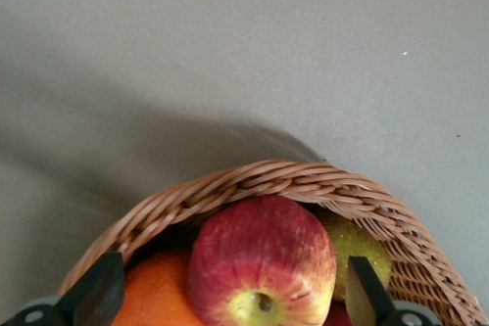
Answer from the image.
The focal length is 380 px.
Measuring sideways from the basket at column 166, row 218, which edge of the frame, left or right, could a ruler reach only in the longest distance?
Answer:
Right
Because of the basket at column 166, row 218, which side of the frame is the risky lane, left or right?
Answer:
Left
